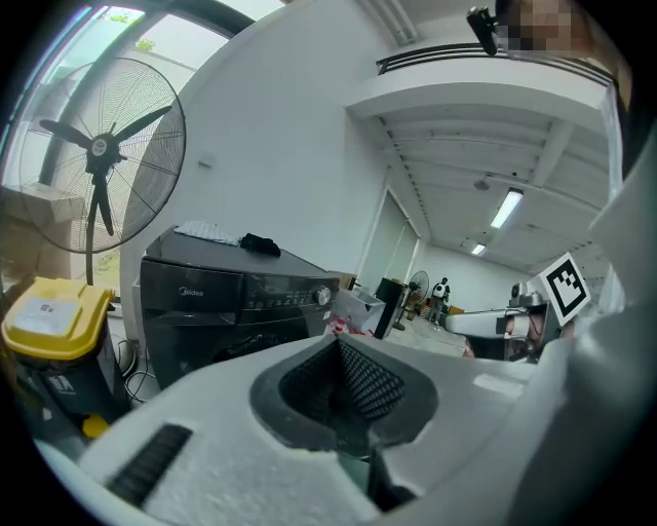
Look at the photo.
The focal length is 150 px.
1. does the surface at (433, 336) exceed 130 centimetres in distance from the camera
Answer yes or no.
Yes.
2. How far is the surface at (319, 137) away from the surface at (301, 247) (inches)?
39.5
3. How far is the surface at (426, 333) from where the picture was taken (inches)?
132.5
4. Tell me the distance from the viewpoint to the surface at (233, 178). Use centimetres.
82.4
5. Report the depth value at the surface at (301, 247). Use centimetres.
138.6
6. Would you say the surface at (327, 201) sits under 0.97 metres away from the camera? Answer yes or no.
No.
